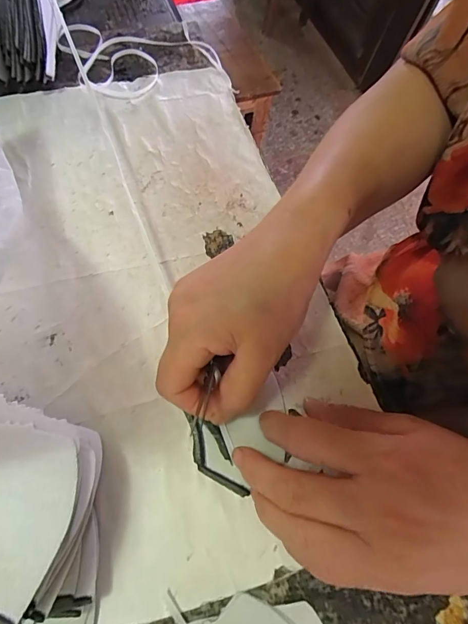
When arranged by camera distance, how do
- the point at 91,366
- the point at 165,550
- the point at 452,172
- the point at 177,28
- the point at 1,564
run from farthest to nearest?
the point at 177,28 → the point at 452,172 → the point at 91,366 → the point at 165,550 → the point at 1,564

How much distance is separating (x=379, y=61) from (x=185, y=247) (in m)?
1.604

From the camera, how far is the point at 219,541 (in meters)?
0.234

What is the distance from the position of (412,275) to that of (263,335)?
0.227 m

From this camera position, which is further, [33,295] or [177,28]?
[177,28]

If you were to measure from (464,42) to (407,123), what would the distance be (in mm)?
55

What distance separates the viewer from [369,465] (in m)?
0.203

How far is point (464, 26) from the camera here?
25.8 cm

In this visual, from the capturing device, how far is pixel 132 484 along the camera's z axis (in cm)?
23.6

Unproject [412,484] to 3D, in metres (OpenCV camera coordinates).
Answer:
(0.083, 0.082, 0.199)

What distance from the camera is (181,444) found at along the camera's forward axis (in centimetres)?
25.3

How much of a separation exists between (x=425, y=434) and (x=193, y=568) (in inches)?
5.85

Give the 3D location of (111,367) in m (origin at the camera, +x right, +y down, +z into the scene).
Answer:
(-0.087, 0.038, 0.266)

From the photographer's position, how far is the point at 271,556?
0.773 feet

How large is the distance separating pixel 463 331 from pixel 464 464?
106 millimetres

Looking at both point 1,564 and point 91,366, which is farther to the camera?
point 91,366

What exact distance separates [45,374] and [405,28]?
5.403 feet

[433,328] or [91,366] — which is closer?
[91,366]

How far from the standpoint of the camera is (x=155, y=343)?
27.7 centimetres

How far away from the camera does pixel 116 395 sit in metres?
0.258

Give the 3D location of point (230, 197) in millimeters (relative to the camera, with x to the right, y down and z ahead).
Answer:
(-5, -101, 343)

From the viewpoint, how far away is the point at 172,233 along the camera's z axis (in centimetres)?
32.0

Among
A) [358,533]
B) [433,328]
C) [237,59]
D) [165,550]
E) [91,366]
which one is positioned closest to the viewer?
[358,533]
